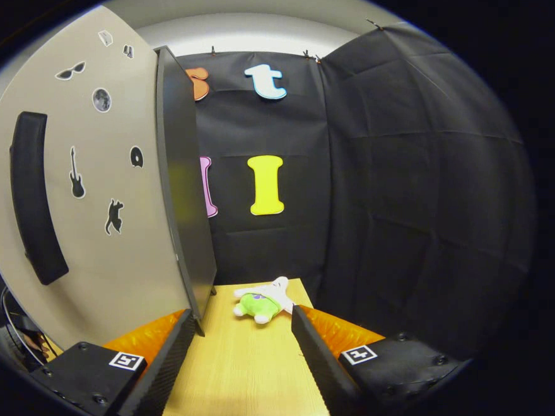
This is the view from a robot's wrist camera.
Pixel column 273, row 119 — depth in centimetres? The depth of pixel column 273, row 119 is 84.5cm.
What's the camera depth reading for pixel column 267, row 347 in centimetres? The camera is separated from pixel column 267, row 347 by 43.4cm.
Please report the distance between the lens and pixel column 225, row 202. (Unit: centimetres) Pixel column 225, row 202 lies at roughly 85.7cm from the camera.
